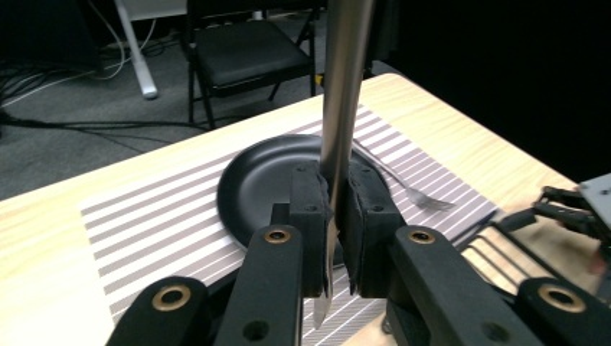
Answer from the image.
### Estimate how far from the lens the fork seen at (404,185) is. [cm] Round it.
~43 cm

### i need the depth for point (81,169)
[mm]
~1237 mm

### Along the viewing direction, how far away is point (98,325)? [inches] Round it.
~11 in

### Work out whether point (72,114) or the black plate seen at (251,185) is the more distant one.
point (72,114)

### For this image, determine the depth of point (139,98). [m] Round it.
~1.57 m

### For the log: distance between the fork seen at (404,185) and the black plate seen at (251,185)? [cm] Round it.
~21 cm

